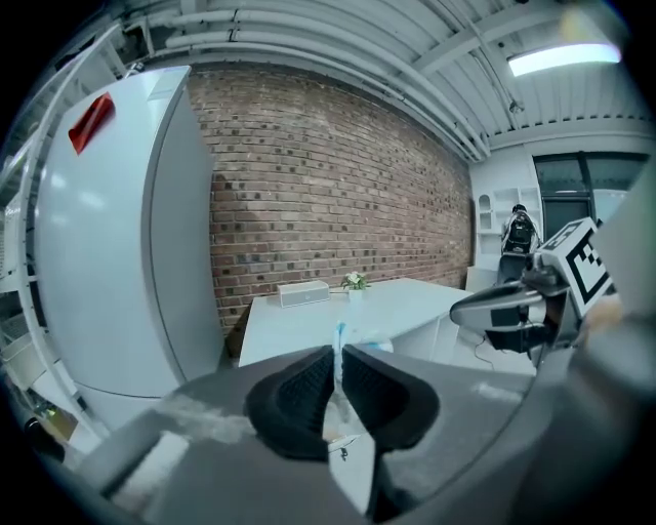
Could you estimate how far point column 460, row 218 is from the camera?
From the viewpoint of this photo, point column 460, row 218 is 176.1 cm away.
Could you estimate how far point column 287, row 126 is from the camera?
From the viewpoint of this photo, point column 287, row 126 is 77.0 cm away.
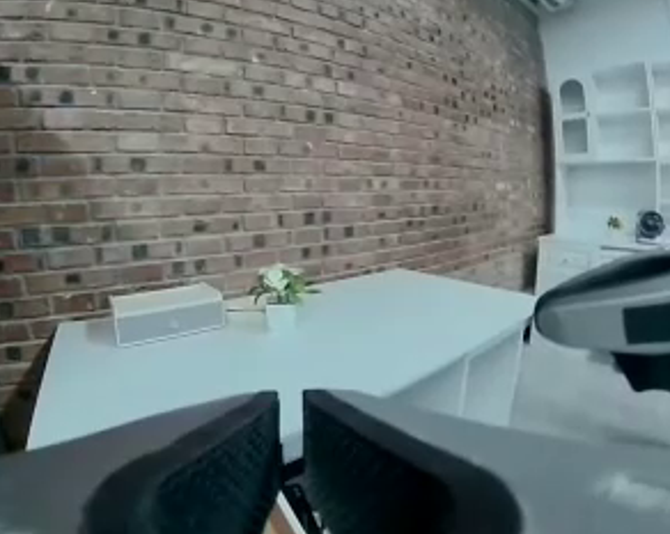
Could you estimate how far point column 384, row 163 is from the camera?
From the viewpoint of this photo, point column 384, row 163 is 132.7 cm away.
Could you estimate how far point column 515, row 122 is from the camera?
From the viewpoint of this photo, point column 515, row 122 is 204.7 cm away.
